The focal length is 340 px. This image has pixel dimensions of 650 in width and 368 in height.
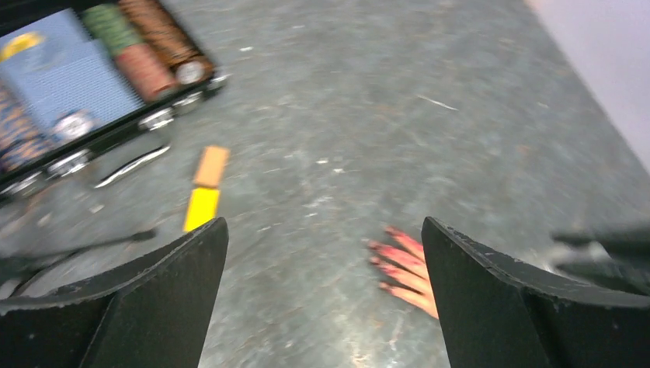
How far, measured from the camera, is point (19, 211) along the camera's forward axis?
34.7cm

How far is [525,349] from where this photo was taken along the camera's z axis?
74mm

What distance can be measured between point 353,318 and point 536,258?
297 millimetres

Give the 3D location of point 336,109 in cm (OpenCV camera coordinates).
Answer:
(1.7, -11.0, 49.1)

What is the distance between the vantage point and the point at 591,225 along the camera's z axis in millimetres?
537

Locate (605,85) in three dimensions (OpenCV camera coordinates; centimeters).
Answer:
(57.3, -20.1, 67.1)

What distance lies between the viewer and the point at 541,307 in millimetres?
68

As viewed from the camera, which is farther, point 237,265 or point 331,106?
point 331,106

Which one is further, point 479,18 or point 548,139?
point 479,18

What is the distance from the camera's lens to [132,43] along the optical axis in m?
0.40

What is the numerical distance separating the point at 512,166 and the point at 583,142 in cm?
18.8

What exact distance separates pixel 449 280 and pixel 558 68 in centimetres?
74.1

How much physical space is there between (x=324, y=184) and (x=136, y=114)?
23.3cm

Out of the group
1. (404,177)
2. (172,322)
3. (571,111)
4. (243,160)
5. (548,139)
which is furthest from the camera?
(571,111)

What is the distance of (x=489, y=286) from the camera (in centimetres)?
8.9

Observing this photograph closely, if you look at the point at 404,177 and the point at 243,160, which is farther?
the point at 404,177

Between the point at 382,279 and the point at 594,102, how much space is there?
59.1 centimetres

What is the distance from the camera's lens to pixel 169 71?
0.41 meters

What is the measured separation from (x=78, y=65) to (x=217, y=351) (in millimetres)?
359

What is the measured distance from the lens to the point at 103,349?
0.218 feet

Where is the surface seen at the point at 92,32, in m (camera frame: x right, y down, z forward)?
(-0.281, -0.183, 0.404)

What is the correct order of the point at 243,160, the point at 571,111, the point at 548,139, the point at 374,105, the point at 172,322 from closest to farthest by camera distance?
the point at 172,322
the point at 243,160
the point at 374,105
the point at 548,139
the point at 571,111

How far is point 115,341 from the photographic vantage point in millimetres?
70
